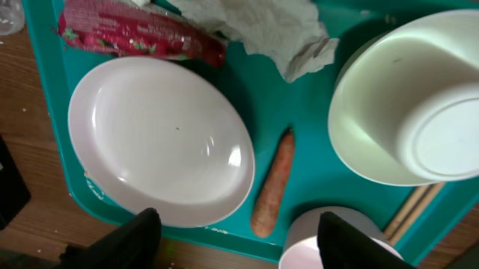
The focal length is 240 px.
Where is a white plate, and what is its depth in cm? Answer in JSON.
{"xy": [160, 137], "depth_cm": 24.6}
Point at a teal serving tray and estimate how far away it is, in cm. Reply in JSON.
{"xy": [275, 104], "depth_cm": 21.7}
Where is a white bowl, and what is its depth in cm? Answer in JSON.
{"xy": [300, 257], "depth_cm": 28.6}
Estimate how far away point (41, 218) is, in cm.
35.8
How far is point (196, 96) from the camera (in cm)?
21.5
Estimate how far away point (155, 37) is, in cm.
17.1
